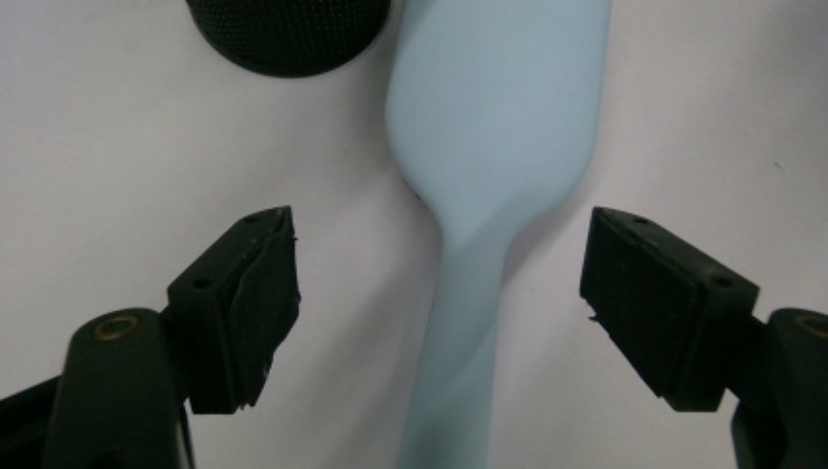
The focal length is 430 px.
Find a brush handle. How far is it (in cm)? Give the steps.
Location: (450, 411)
Edges: (419, 352), (493, 358)
Size in the image = sqrt((493 - 419)**2 + (358 - 352)**2) = 74 px
Real size ~ 2.3 cm
Depth = focal length * real size / size in the image = 430 * 2.3 / 74 = 13.4 cm
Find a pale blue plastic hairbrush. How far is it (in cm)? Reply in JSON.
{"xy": [495, 90], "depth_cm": 13.2}
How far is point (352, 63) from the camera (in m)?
0.175
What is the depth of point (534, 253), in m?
0.166
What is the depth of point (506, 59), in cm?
13.2
